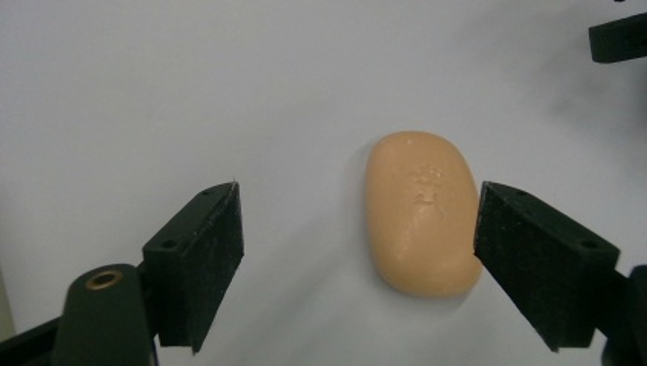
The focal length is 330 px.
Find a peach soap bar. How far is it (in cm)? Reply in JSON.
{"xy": [418, 211], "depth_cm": 15.4}
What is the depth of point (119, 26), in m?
0.260
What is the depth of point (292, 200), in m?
0.183
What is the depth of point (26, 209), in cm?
17.4
